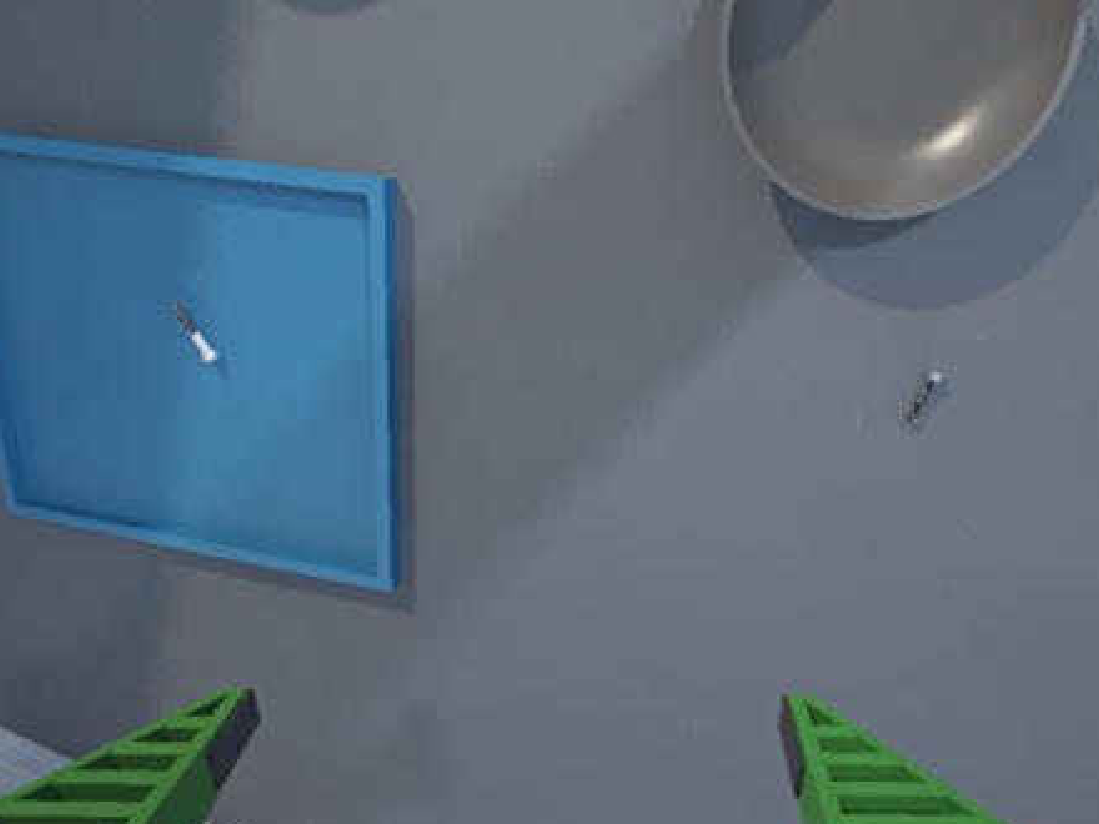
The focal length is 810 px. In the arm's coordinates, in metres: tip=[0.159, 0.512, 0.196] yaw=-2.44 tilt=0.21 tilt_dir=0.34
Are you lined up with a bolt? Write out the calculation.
Bolt: at (925, 393)
Where the gripper would land: (691, 375)
Error right in the image ≈ 0.099 m
Error up in the image ≈ 0.000 m
Image right, in the arm's axes = (cos(yaw), sin(yaw)) = (cos(-2.44), sin(-2.44)) = (-0.764, -0.645)
Image up, in the arm's axes = (-sin(yaw), cos(yaw)) = (0.645, -0.764)
Move = error right × image right + error up × image up = 0.099 × (-0.764, -0.645) + 0.000 × (0.645, -0.764) = (-0.076, -0.064) m
Goal = tip + move = (0.159, 0.512) + (-0.076, -0.064) = (0.083, 0.448) m
Length of the move = √((-0.076)² + (-0.064)²) = 0.099 m
Lined up (within 0.02 m)? 0.099 ≥ 0.02, so no
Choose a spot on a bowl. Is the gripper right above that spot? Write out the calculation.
Bowl: at (892, 93)
Where the gripper would land: (691, 375)
Error right in the image ≈ 0.072 m
Error up in the image ≈ 0.115 m
Image right, in the arm's axes = (cos(yaw), sin(yaw)) = (cos(-2.44), sin(-2.44)) = (-0.764, -0.645)
Image up, in the arm's axes = (-sin(yaw), cos(yaw)) = (0.645, -0.764)
Move = error right × image right + error up × image up = 0.072 × (-0.764, -0.645) + 0.115 × (0.645, -0.764) = (0.019, -0.134) m
Goal = tip + move = (0.159, 0.512) + (0.019, -0.134) = (0.178, 0.378) m
Length of the move = √(0.019² + (-0.134)²) = 0.135 m
Lined up (within 0.02 m)? 0.135 ≥ 0.02, so no
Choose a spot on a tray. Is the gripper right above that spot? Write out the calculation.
Tray: at (138, 383)
Where the gripper would land: (691, 375)
Error right in the image ≈ -0.293 m
Error up in the image ≈ -0.021 m
Image right, in the arm's axes = (cos(yaw), sin(yaw)) = (cos(-2.44), sin(-2.44)) = (-0.764, -0.645)
Image up, in the arm's axes = (-sin(yaw), cos(yaw)) = (0.645, -0.764)
Move = error right × image right + error up × image up = -0.293 × (-0.764, -0.645) + (-0.021) × (0.645, -0.764) = (0.210, 0.205) m
Goal = tip + move = (0.159, 0.512) + (0.210, 0.205) = (0.369, 0.717) m
Length of the move = √(0.210² + 0.205²) = 0.293 m
Lined up (within 0.02 m)? 0.293 ≥ 0.02, so no
